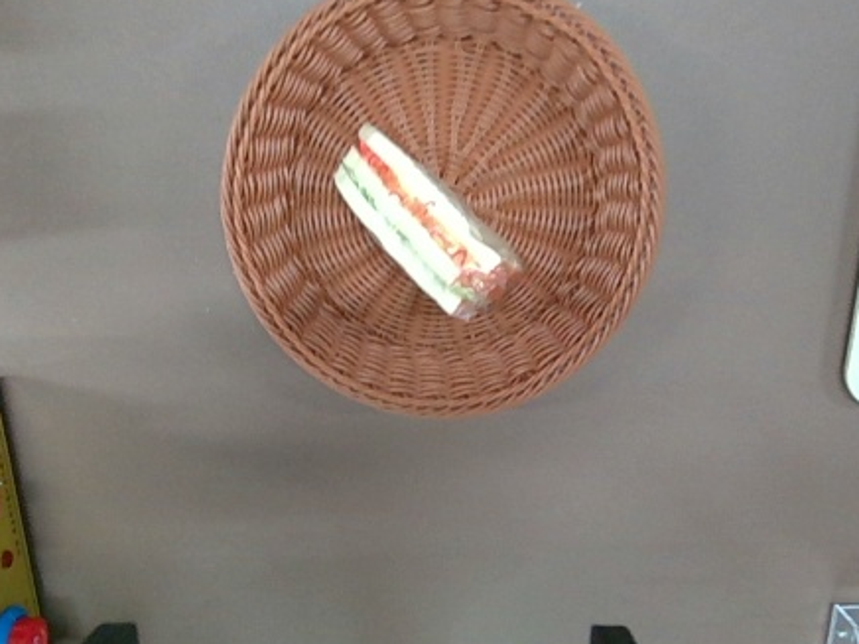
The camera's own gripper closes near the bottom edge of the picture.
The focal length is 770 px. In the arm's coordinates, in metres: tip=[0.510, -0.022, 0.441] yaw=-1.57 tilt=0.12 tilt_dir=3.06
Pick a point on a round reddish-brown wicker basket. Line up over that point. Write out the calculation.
Round reddish-brown wicker basket: pixel (580, 284)
Where the gripper would land: (412, 299)
Error right in the picture ≈ 0.124 m
Error up in the picture ≈ 0.012 m
Picture right, in the arm's axes = (cos(yaw), sin(yaw)) = (cos(-1.57), sin(-1.57)) = (0.001, -1.000)
Picture up, in the arm's axes = (-sin(yaw), cos(yaw)) = (1.000, 0.001)
Move = error right · picture right + error up · picture up = 0.124 · (0.001, -1.000) + 0.012 · (1.000, 0.001) = (0.012, -0.124) m
Goal = tip + move = (0.510, -0.022) + (0.012, -0.124) = (0.522, -0.146) m
Length of the move = √(0.012² + (-0.124)²) = 0.125 m
Lined up already (within 0.02 m)? 0.125 ≥ 0.02, so no
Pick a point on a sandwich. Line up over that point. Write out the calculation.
Sandwich: pixel (426, 227)
Where the gripper would land: (412, 299)
Error right in the picture ≈ 0.012 m
Error up in the picture ≈ 0.060 m
Picture right, in the arm's axes = (cos(yaw), sin(yaw)) = (cos(-1.57), sin(-1.57)) = (0.001, -1.000)
Picture up, in the arm's axes = (-sin(yaw), cos(yaw)) = (1.000, 0.001)
Move = error right · picture right + error up · picture up = 0.012 · (0.001, -1.000) + 0.060 · (1.000, 0.001) = (0.060, -0.012) m
Goal = tip + move = (0.510, -0.022) + (0.060, -0.012) = (0.570, -0.034) m
Length of the move = √(0.060² + (-0.012)²) = 0.061 m
Lined up already (within 0.02 m)? 0.061 ≥ 0.02, so no
